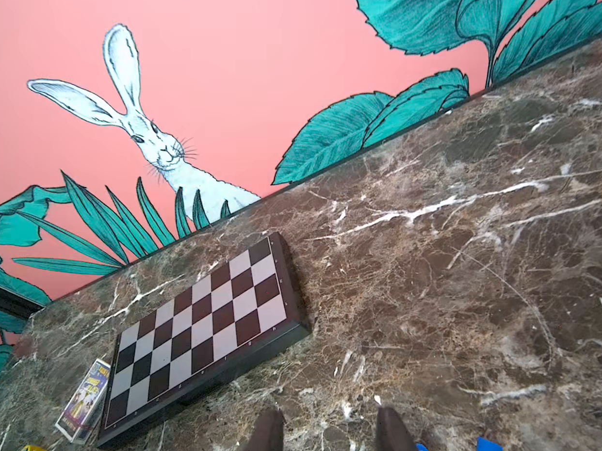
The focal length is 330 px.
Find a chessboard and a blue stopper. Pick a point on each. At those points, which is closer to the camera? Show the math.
Chessboard: at (227, 324), depth ≈ 38.3 cm
Blue stopper: at (489, 449), depth ≈ 23.1 cm
Depths: 23.1 < 38.3
Closer: blue stopper
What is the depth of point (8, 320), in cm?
70.9
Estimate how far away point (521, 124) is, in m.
0.390
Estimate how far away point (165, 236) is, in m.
0.631
